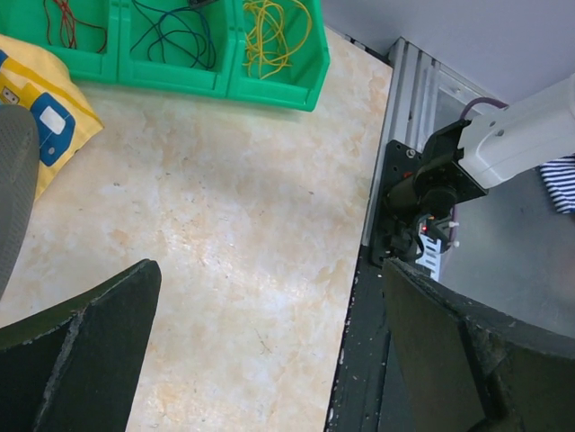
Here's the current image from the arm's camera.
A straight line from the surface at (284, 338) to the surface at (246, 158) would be 21.8cm long.
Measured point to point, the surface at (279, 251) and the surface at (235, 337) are 11.1cm apart.
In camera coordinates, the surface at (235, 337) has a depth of 41.1cm.
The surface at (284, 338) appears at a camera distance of 43.4cm.
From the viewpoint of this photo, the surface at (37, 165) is 32.3cm away.
